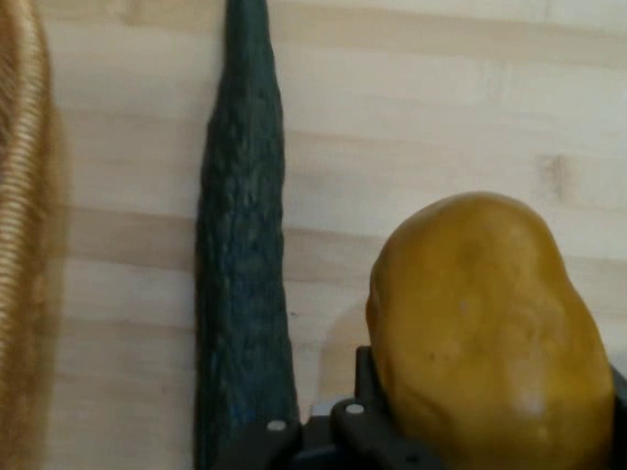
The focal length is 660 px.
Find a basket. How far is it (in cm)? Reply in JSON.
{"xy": [28, 121], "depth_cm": 21.5}
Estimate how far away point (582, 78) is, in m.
0.31
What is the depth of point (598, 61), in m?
0.32
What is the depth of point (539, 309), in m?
0.14
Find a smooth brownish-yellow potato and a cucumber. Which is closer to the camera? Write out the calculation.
Smooth brownish-yellow potato: pixel (490, 358), depth ≈ 13.7 cm
Cucumber: pixel (246, 385), depth ≈ 22.9 cm
Compare the depths: 13.7 < 22.9
Closer: smooth brownish-yellow potato
